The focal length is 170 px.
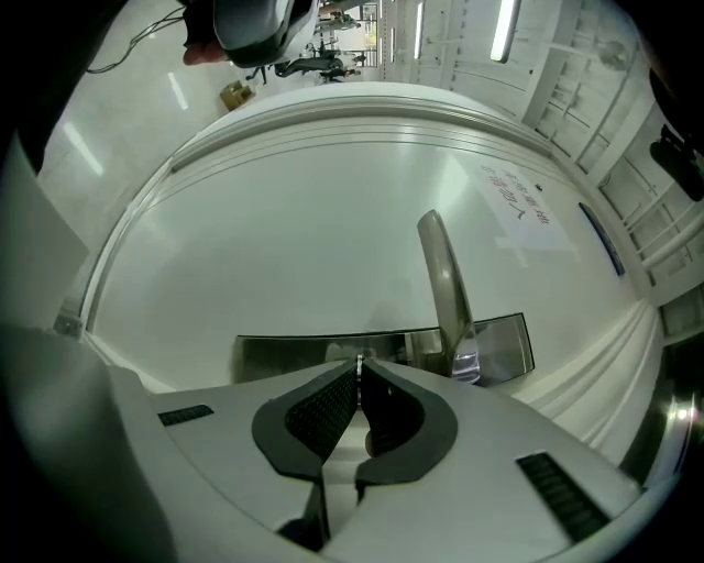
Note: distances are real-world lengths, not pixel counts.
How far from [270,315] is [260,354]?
0.044 meters

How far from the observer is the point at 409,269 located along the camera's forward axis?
0.625 feet

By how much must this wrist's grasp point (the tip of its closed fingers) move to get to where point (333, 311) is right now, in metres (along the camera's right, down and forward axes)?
(-0.016, -0.020, 0.067)

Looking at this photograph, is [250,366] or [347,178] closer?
[250,366]

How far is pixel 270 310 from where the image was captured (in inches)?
6.89

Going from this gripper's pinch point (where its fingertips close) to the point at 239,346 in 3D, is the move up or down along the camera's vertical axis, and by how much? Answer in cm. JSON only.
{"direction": "down", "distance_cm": 2.1}

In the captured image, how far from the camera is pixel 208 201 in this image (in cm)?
27.9

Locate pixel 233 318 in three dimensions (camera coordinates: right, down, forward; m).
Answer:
(-0.147, 0.045, 0.172)

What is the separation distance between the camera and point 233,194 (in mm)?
277

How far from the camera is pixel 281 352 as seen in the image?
153 millimetres

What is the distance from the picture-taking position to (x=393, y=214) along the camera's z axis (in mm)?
227

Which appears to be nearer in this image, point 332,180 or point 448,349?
point 448,349

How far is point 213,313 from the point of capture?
17.5 cm

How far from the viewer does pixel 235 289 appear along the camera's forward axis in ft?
0.616

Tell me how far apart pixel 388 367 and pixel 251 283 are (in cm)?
18.8

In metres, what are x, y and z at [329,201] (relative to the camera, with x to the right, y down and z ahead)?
(-0.040, -0.124, 0.243)

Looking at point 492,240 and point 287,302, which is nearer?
point 287,302

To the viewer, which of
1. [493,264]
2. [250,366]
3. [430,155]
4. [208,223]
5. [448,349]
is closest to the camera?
[448,349]

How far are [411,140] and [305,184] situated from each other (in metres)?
0.306

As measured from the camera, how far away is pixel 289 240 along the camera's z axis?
0.707 feet

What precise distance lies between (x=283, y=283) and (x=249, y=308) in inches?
2.04

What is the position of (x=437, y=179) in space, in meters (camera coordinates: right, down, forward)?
(0.153, -0.189, 0.264)

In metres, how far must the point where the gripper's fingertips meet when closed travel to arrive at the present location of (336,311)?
0.071

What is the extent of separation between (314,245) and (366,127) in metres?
0.443

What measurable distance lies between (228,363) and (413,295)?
0.224 m

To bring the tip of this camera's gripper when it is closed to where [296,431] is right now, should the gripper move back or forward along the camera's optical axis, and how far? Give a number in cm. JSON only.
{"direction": "back", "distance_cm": 5.9}

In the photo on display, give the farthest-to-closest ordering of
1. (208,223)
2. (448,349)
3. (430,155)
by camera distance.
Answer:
(430,155)
(208,223)
(448,349)
